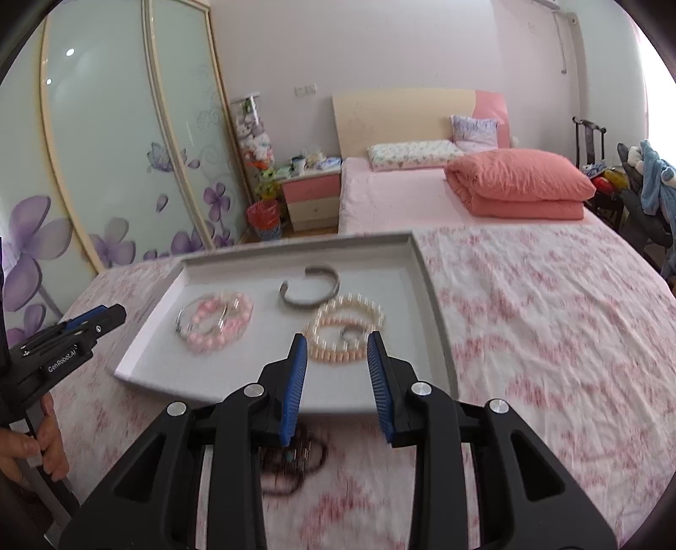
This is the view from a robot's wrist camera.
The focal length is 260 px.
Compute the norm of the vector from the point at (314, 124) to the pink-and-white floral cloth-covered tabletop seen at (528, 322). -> 213 cm
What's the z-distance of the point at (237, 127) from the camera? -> 172 cm
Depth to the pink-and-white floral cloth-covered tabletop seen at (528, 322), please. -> 20 cm
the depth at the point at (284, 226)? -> 212 cm
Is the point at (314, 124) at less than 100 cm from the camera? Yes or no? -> no
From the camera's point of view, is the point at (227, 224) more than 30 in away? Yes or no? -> yes
